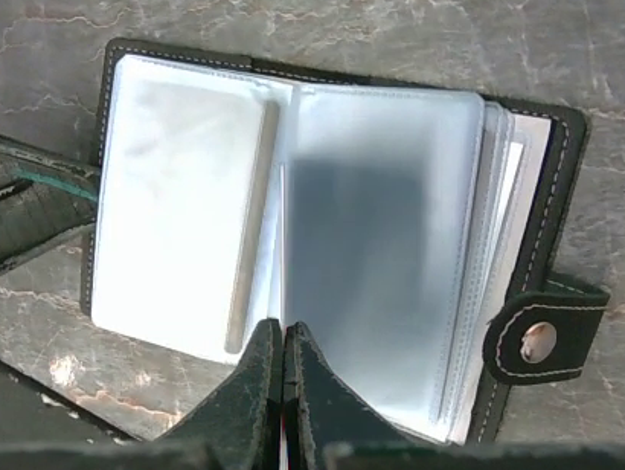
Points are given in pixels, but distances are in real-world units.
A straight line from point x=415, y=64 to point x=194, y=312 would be 106 mm long.
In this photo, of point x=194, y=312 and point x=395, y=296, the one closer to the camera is point x=395, y=296.
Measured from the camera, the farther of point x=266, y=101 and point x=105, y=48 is point x=105, y=48.
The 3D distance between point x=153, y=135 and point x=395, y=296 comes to 96 mm.
